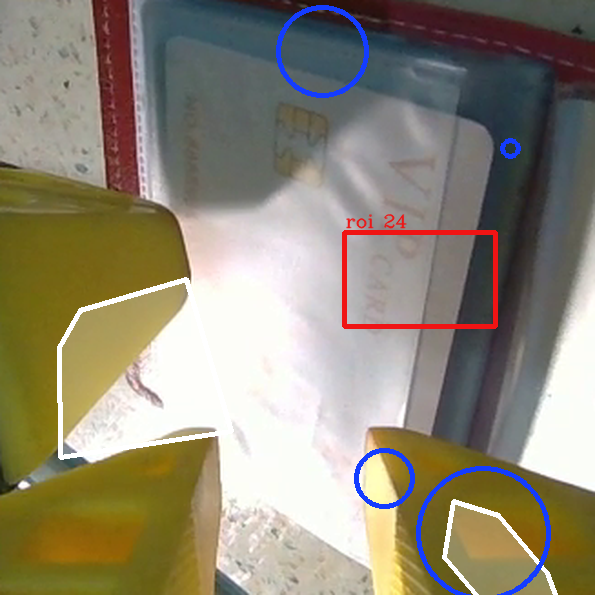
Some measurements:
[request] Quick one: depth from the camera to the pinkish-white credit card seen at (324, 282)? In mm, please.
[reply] 110 mm.
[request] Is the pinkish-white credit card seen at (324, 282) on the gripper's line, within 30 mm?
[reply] Yes.
